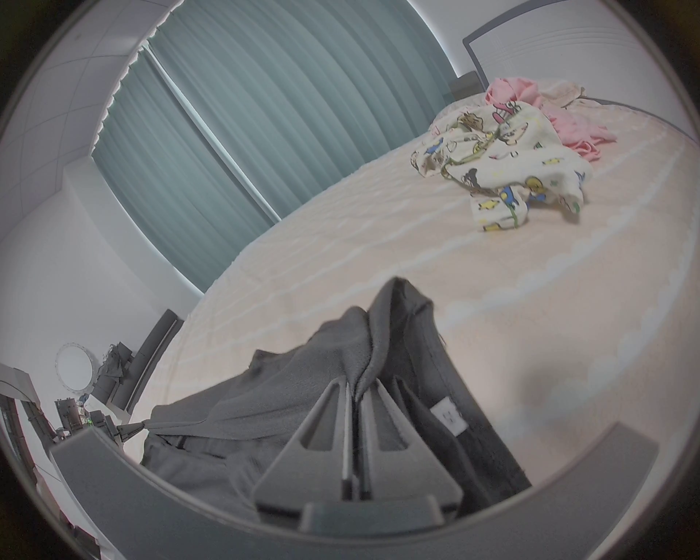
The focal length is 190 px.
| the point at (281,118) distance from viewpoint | 104.3 centimetres |
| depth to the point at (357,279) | 22.0 centimetres |
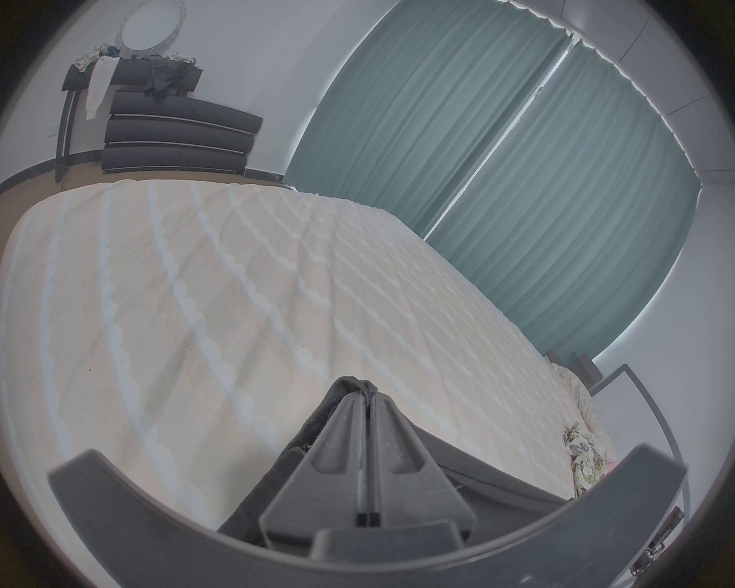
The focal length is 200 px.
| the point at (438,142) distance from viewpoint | 117.4 centimetres |
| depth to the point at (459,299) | 66.7 centimetres |
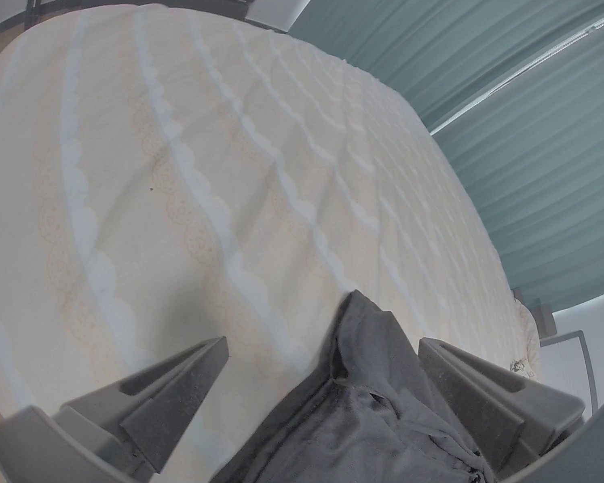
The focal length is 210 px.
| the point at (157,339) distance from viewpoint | 9.2 centimetres |
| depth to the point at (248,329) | 12.2 centimetres |
